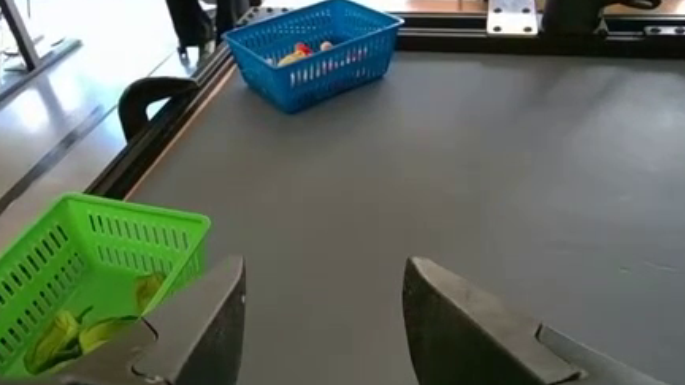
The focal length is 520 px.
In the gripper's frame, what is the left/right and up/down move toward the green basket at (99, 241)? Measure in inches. The gripper should go 5 in to the left and 4 in down.
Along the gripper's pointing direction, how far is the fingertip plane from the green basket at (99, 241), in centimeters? Approx. 22 cm.
